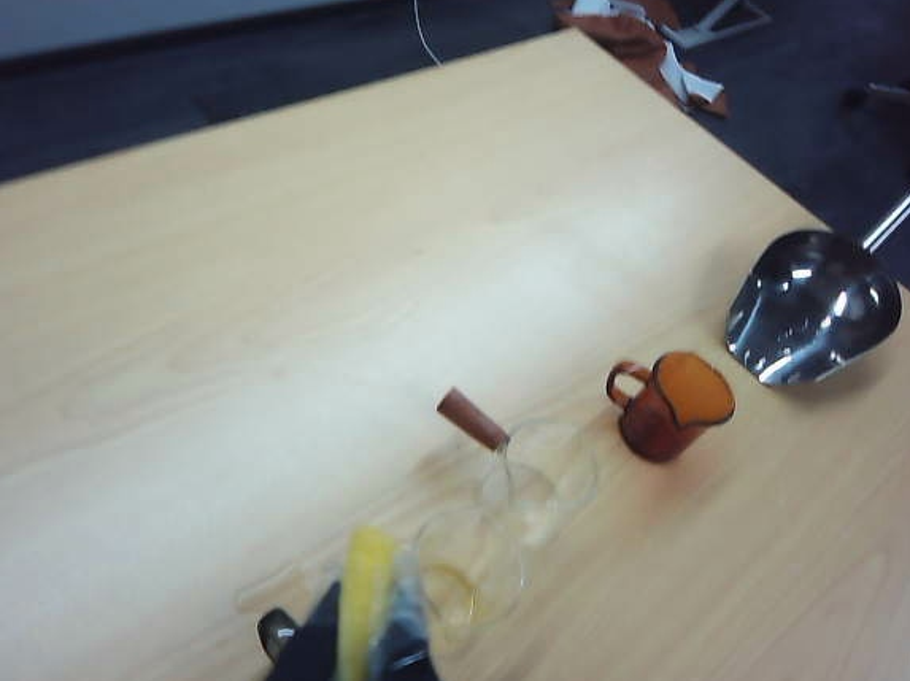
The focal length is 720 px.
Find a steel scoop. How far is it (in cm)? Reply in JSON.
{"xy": [812, 305], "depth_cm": 65.5}
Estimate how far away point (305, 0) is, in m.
2.068
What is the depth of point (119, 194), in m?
0.535
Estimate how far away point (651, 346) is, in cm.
58.9
